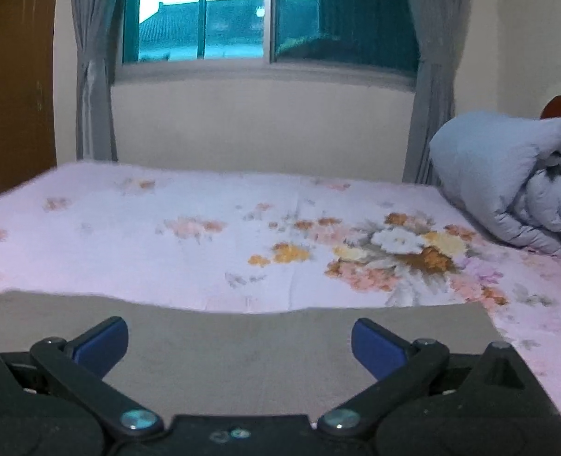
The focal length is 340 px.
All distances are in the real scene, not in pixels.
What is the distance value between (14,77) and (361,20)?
207.4 centimetres

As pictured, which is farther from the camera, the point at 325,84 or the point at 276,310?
the point at 325,84

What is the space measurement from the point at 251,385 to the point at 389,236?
0.504 m

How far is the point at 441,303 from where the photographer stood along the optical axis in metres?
0.483

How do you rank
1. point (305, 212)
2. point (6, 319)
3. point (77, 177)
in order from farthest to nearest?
point (77, 177) → point (305, 212) → point (6, 319)

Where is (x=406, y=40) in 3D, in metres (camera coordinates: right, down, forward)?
(0.670, -0.964, 1.522)

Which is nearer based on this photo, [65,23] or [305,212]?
[305,212]

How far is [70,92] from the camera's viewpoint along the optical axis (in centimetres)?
159.2

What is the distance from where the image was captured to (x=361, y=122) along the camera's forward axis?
162.6 cm

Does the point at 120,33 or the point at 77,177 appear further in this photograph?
the point at 120,33

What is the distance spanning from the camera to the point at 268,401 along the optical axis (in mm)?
297

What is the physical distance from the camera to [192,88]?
1607 mm

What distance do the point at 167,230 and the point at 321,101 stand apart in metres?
1.197

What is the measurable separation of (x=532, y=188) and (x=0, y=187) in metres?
2.760

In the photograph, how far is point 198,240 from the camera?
64.3 cm

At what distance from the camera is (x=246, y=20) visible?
156.7cm

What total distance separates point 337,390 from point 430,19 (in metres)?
1.701

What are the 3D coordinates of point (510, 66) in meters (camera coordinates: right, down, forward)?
(1.187, -0.819, 1.330)

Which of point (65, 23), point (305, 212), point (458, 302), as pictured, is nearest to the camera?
point (458, 302)

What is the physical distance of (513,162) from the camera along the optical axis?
644 mm

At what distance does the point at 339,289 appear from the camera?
50.4cm

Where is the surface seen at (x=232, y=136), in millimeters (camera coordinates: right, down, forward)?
(-233, -452, 1669)

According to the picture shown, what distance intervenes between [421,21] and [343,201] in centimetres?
115.8
